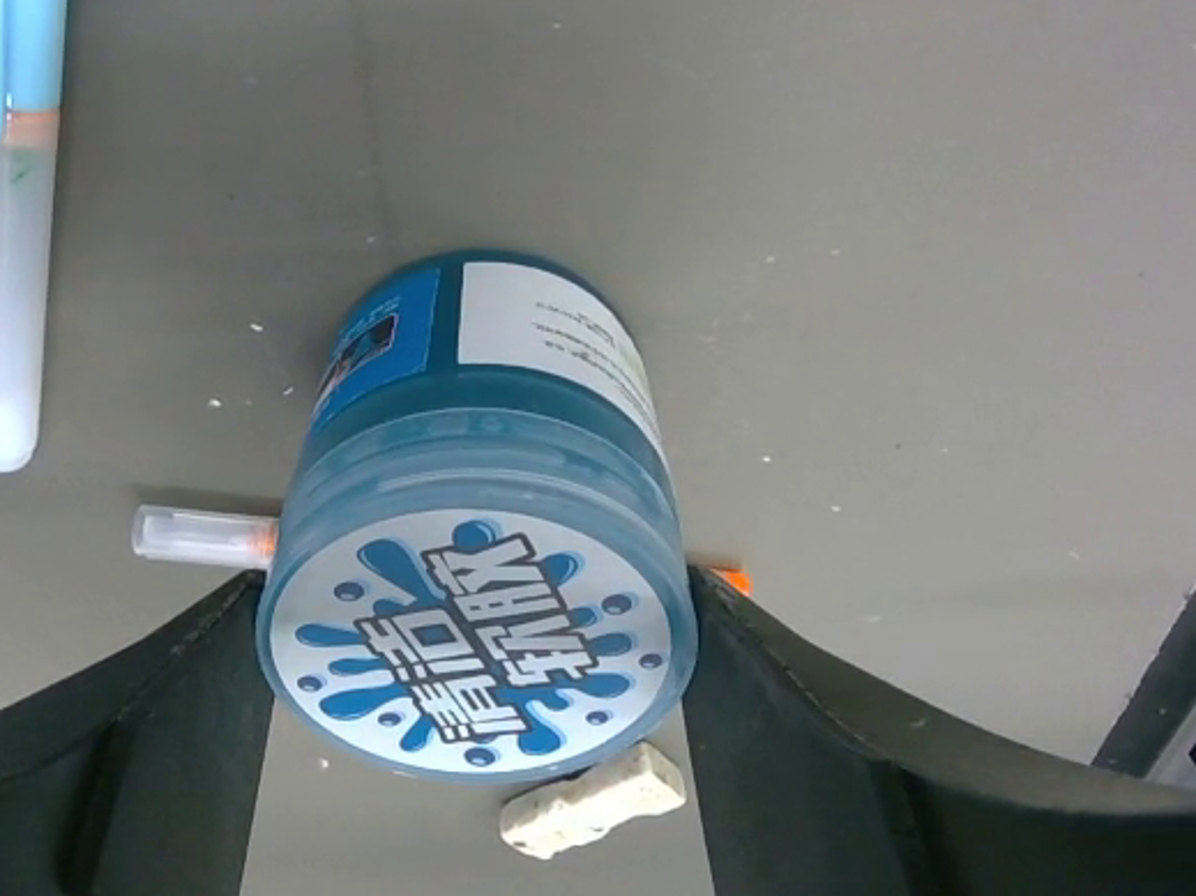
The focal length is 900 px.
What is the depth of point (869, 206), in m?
0.159
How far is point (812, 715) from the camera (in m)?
0.086
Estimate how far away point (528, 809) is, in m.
0.271
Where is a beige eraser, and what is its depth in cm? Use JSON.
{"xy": [563, 816], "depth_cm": 26.5}
